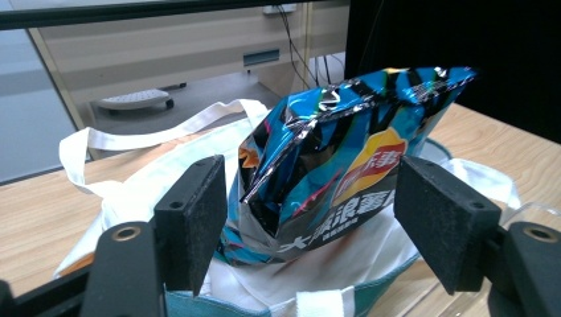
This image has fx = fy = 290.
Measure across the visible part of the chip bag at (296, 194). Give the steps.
Physical size ≈ 20.1 cm
Edge pixels: (234, 265), (408, 69)
Size in pixels = √((408 - 234)² + (265 - 69)²) = 262 px
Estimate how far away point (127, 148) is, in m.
0.401
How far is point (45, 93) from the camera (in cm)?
105.2
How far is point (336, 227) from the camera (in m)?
0.205
